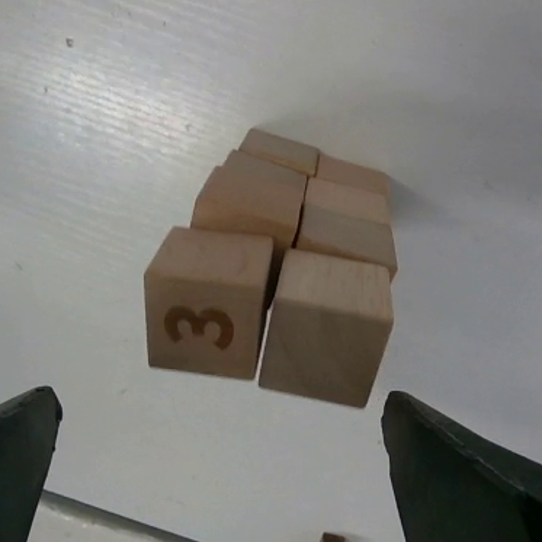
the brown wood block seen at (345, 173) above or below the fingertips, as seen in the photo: Above
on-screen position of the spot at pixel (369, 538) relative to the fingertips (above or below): Below
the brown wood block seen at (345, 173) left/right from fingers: Right by 46 millimeters
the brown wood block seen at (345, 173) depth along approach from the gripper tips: 108 millimeters
